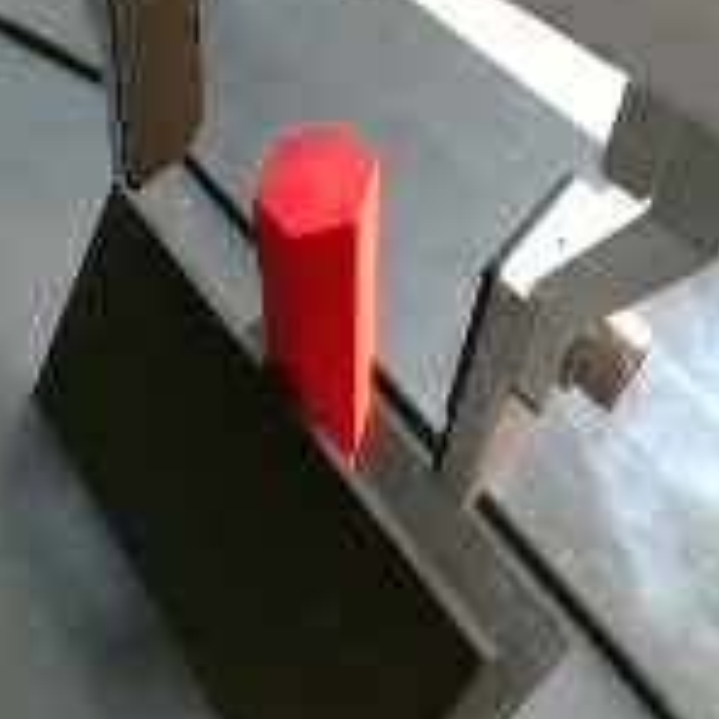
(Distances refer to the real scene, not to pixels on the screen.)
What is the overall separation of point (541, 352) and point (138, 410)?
100 millimetres

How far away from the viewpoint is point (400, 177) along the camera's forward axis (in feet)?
1.556

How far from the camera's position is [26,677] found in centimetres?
12.6

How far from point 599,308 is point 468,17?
0.554 m

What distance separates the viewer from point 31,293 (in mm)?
229

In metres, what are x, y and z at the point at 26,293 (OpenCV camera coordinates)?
(-0.104, -0.016, 0.227)

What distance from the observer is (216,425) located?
160 millimetres

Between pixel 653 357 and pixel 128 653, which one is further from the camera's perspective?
pixel 653 357

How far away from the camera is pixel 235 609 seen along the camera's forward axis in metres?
0.154

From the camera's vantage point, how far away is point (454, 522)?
217 millimetres

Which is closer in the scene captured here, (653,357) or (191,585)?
(191,585)

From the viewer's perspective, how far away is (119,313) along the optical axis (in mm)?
177

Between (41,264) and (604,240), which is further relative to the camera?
(41,264)

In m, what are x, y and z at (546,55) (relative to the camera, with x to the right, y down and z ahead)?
(0.136, -0.168, 0.605)

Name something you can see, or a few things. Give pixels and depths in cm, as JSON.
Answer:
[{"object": "fixture", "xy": [250, 590], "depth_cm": 15.2}]

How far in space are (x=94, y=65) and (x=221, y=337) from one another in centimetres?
37.8

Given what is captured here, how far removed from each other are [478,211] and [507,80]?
94 millimetres

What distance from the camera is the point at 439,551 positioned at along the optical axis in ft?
0.699
